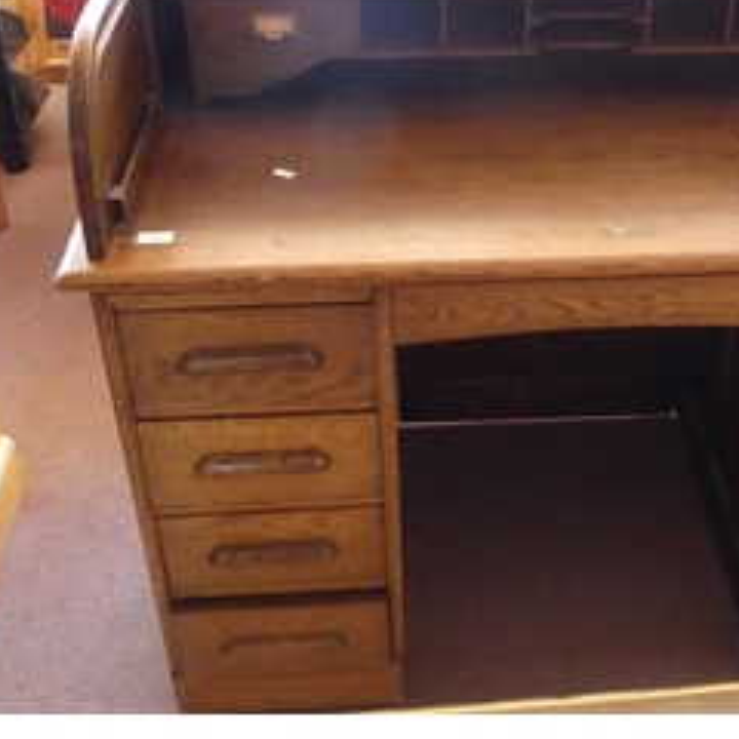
the desk drawer stack at pixel column 263, row 497_width ... 0.33 metres
the desk drawer stack at pixel column 263, row 497 span ... 0.55 metres
